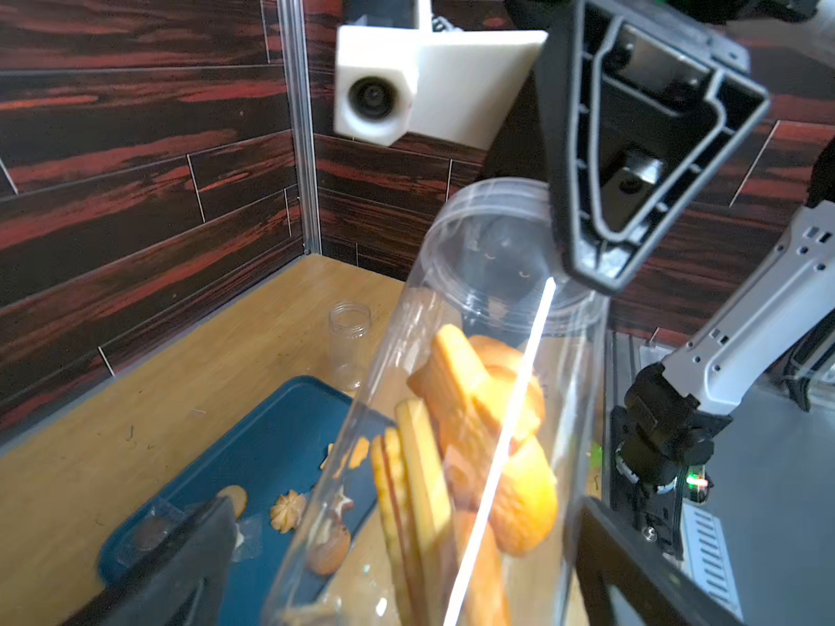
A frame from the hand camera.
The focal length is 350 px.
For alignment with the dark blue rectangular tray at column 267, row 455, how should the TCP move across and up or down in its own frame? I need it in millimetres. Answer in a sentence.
To center the dark blue rectangular tray at column 267, row 455 on the tool axis, the gripper moves 169 millimeters left and 271 millimeters down.

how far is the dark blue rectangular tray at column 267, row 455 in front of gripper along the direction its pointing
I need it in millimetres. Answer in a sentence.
The approach depth from the fingertips to the dark blue rectangular tray is about 271 millimeters.

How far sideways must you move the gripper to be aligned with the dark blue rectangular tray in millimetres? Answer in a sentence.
Measured left/right from the fingertips, the dark blue rectangular tray sits 169 millimeters left.

